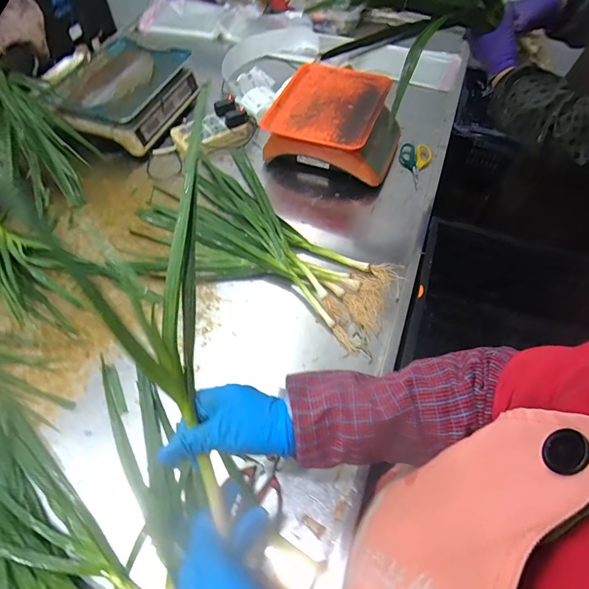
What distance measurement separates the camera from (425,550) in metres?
0.22

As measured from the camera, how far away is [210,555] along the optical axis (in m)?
0.35

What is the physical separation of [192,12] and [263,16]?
0.24 m

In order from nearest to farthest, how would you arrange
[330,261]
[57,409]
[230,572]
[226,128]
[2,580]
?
1. [230,572]
2. [2,580]
3. [57,409]
4. [330,261]
5. [226,128]

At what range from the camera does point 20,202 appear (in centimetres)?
85.3

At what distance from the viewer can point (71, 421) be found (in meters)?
0.61

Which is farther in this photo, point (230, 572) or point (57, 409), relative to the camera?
point (57, 409)

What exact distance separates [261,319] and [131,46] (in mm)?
868

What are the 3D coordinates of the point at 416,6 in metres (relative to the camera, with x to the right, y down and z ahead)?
(0.194, -0.455, 0.624)

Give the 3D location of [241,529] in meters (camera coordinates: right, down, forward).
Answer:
(-0.051, 0.230, 0.371)

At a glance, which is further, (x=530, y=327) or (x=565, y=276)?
(x=530, y=327)

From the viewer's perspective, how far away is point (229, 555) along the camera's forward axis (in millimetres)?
351

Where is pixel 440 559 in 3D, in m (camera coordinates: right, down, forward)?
(0.078, 0.141, 0.199)

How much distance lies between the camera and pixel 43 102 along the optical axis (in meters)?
0.89

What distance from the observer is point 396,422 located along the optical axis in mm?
353

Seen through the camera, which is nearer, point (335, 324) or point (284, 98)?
point (335, 324)

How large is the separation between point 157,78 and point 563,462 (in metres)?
1.15

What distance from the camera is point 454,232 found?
2.721 feet

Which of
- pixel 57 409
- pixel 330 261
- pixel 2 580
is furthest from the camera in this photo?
pixel 330 261

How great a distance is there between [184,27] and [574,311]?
1430mm

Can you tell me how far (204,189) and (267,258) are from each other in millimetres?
277

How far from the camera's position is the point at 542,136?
2.057 ft

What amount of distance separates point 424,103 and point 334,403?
99.2 centimetres
